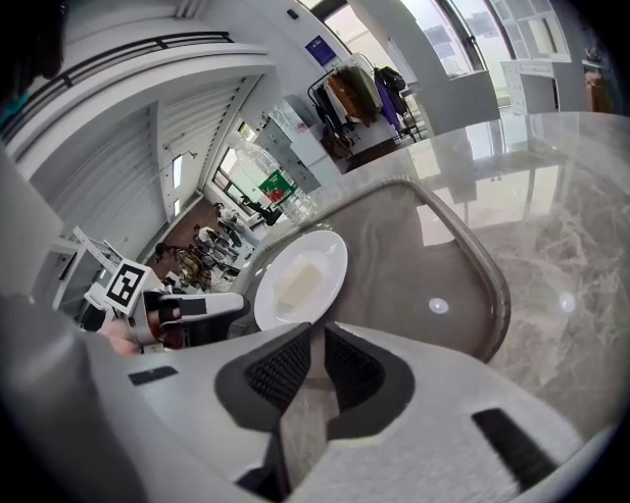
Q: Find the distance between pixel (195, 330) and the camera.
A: 14.8 centimetres
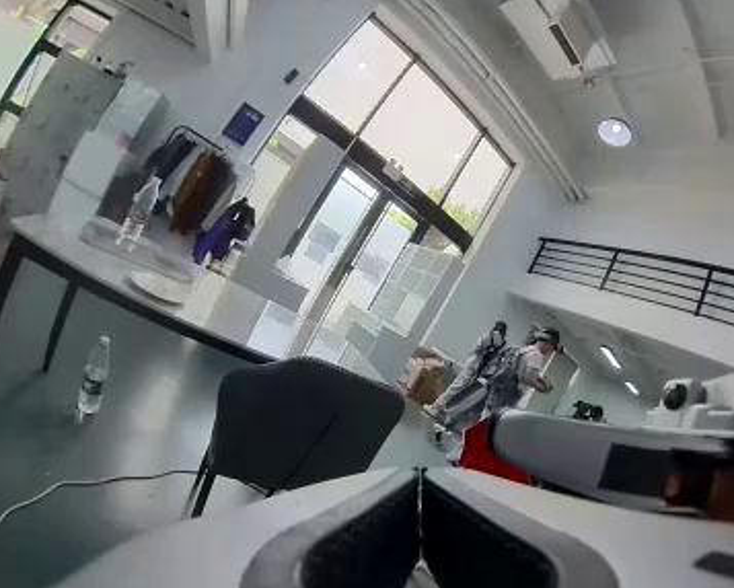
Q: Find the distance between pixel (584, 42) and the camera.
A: 265.6 centimetres
